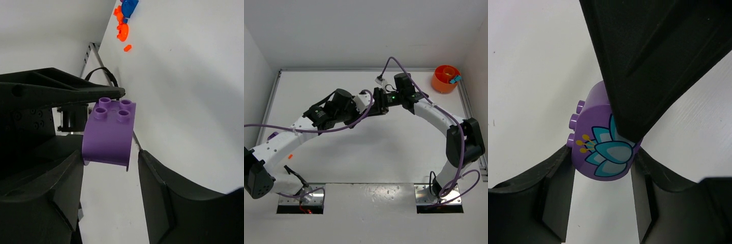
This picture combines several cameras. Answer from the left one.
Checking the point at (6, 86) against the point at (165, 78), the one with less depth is the point at (6, 86).
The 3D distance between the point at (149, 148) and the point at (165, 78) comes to 6in.
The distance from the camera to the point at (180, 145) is 15in.
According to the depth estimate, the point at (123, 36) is 22in from the camera.
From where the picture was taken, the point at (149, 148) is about 18in away.
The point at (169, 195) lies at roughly 3in from the camera.
